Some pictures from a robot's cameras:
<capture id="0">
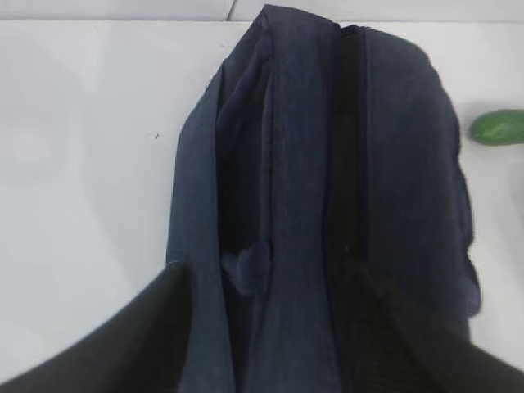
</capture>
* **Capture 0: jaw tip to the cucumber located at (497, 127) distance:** 410 millimetres
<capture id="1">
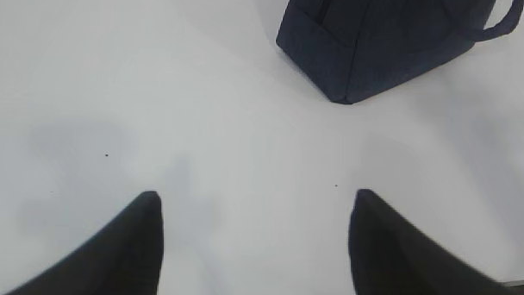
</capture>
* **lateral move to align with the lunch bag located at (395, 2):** Right: 126 millimetres
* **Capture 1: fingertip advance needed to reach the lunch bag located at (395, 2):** 291 millimetres
